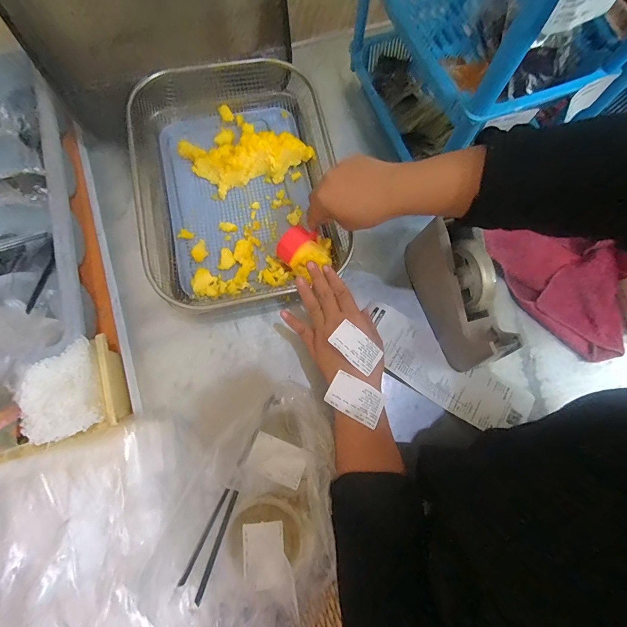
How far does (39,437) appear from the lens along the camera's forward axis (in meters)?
0.390

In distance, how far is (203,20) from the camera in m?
0.634

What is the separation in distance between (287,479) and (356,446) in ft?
0.261

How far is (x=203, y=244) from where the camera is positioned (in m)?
0.509

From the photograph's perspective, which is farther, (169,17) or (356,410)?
(169,17)

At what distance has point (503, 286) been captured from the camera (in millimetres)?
513

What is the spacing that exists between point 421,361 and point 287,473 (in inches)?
9.54

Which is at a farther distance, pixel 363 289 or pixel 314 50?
pixel 314 50

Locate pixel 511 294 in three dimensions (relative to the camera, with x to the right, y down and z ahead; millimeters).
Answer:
(295, -28, 512)

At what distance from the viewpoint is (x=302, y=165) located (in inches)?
21.66

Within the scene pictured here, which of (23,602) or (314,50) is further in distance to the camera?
(314,50)

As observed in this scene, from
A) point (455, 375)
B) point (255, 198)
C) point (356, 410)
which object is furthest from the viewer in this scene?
point (255, 198)

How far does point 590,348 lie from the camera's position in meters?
0.495

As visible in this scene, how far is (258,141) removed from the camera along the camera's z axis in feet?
1.723

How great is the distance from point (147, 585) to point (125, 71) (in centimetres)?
73.2

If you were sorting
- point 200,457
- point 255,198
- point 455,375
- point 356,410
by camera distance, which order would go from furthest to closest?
point 255,198 → point 455,375 → point 200,457 → point 356,410

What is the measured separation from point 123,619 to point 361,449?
31.6 cm

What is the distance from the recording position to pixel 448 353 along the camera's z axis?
491 millimetres

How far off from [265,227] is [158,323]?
0.215 metres

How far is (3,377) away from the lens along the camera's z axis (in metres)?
0.401

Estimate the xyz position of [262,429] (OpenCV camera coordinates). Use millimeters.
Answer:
(-55, 126, 372)

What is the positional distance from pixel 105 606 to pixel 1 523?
0.539ft

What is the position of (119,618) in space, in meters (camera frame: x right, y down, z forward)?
(-0.208, 0.326, 0.368)
